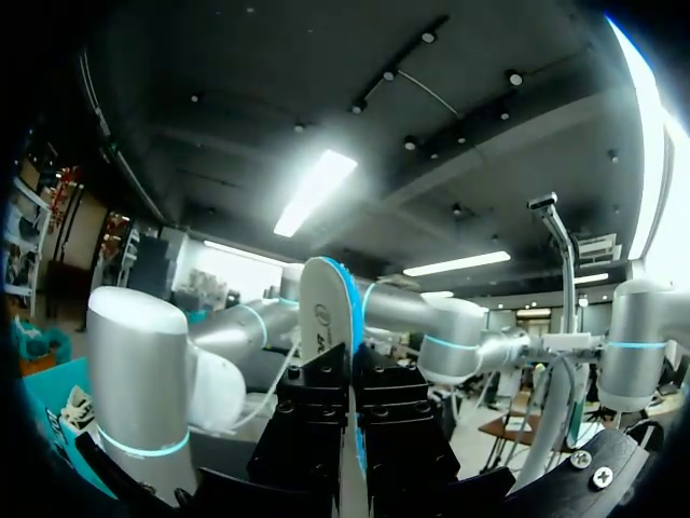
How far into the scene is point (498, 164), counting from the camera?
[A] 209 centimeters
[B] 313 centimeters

[A]

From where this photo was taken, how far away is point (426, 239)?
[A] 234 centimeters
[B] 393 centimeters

[B]

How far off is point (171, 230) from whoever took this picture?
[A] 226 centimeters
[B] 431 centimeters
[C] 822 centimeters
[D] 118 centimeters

[B]

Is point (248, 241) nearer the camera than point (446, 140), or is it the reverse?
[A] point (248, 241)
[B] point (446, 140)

[B]

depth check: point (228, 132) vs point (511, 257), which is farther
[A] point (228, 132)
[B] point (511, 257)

[B]

